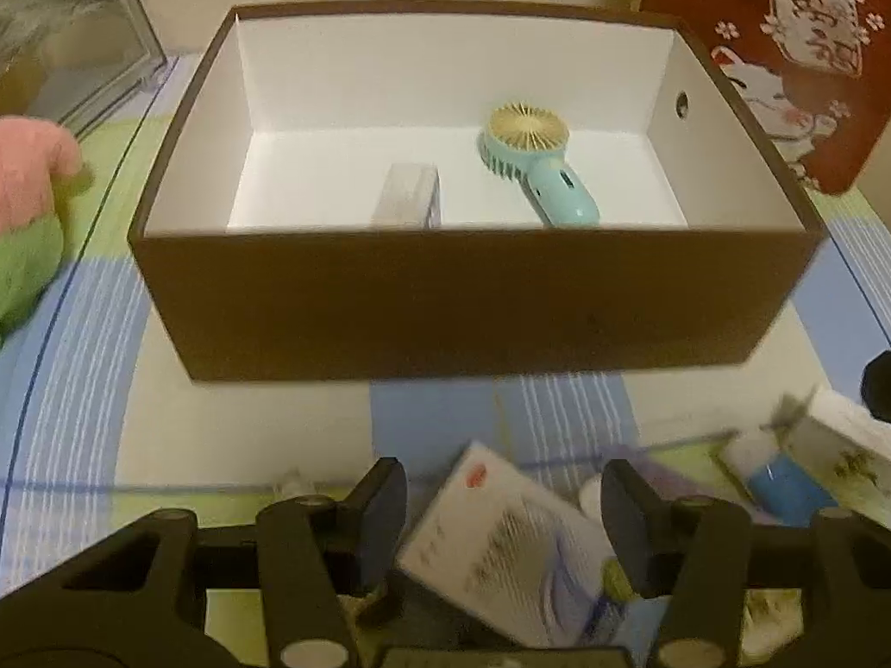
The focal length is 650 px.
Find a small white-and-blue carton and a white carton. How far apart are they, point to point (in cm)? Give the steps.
Small white-and-blue carton: pixel (407, 194), depth ≈ 37.5 cm
White carton: pixel (884, 460), depth ≈ 31.8 cm
Gap in the image plane ≈ 31.6 cm
Depth gap = 37.5 − 31.8 = 5.7 cm
Total distance = √(gap in the image plane² + depth gap²) = √(31.6² + 5.7²) = 32.1 cm
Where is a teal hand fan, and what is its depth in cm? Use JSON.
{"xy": [539, 167], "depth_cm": 44.9}
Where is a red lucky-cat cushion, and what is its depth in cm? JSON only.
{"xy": [789, 37], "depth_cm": 43.7}
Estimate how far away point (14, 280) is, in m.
0.31
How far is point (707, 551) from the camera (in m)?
0.08
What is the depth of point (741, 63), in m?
0.47
